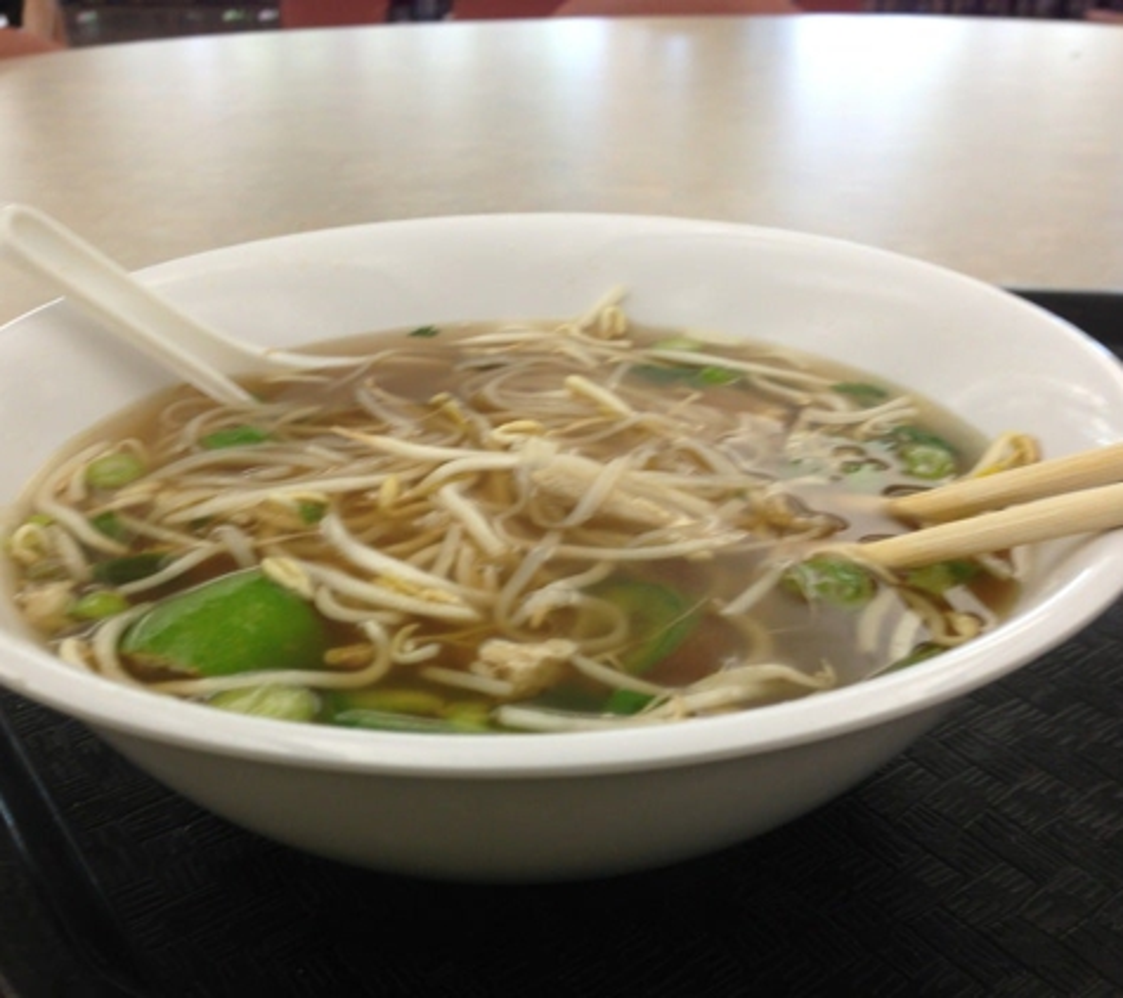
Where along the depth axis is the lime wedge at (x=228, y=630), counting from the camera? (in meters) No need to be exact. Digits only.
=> 0.36
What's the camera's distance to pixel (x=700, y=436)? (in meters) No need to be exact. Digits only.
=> 0.47
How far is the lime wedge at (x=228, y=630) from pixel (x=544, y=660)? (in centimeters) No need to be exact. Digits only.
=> 6
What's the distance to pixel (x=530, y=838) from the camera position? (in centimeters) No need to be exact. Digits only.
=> 29
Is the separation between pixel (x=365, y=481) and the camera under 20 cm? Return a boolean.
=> false
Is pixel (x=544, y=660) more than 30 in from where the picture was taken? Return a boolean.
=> false
